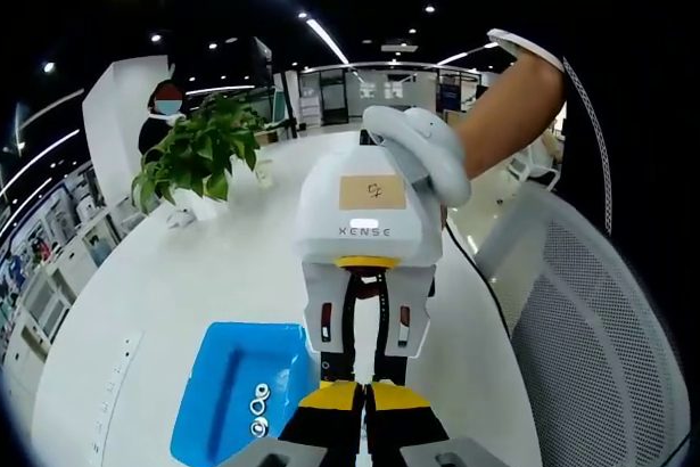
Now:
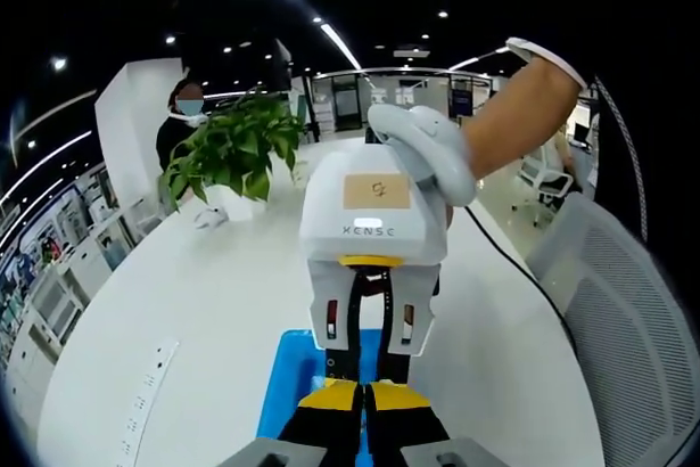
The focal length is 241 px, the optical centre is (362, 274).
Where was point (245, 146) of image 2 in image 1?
[203, 151]
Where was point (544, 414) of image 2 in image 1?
[465, 425]
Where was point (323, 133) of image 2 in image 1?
[309, 128]
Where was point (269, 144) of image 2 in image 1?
[230, 146]
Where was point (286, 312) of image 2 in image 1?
[227, 307]
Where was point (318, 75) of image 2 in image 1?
[305, 70]
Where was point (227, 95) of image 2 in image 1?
[213, 90]
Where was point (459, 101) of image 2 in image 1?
[447, 96]
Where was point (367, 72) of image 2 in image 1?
[354, 66]
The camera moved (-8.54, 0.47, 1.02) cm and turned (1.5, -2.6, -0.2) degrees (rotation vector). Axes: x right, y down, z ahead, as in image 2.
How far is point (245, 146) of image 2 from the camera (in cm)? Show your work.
Same point in image 1: (203, 151)
Lens distortion: too large to triangulate
Depth ≈ 39.1 cm
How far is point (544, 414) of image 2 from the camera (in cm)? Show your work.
Same point in image 1: (465, 425)
Lens distortion: too large to triangulate
Depth ≈ 16.9 cm
